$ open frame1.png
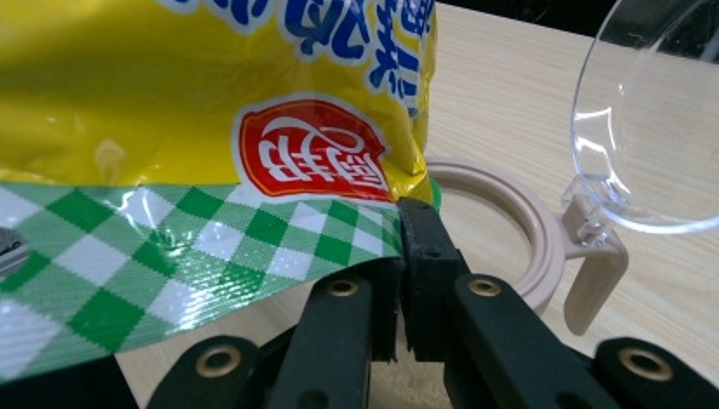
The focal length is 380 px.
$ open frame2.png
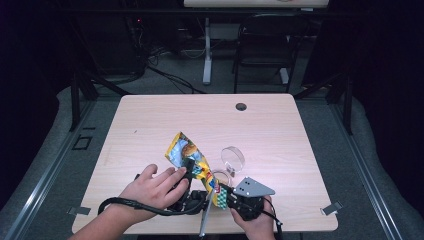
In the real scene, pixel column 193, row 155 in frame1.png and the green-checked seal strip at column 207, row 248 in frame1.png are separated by 2.0 cm, point to point.
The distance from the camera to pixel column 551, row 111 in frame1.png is 35.9 cm.
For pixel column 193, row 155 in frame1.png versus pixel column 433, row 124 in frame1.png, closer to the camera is pixel column 193, row 155 in frame1.png.
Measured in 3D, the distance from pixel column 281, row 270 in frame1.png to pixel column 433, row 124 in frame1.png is 30.5 cm.
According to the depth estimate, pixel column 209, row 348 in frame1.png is 6.1 cm from the camera.
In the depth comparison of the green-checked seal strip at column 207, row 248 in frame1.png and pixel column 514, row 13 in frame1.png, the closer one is the green-checked seal strip at column 207, row 248 in frame1.png.
